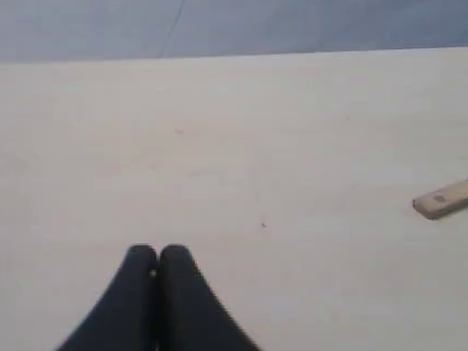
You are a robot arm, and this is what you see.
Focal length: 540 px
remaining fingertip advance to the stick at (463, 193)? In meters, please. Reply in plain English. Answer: Counting only the direction the gripper points, the stick at (463, 193) is ahead of the jaw tips by 0.278 m.
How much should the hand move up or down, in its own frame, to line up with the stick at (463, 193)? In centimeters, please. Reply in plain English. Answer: In the gripper frame, the vertical correction needed to align with the stick at (463, 193) is 11.4 cm down.
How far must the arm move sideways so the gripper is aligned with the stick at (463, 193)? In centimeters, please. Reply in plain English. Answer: Seen from the wrist camera, the stick at (463, 193) is offset from the fingertips by 23.5 cm right.
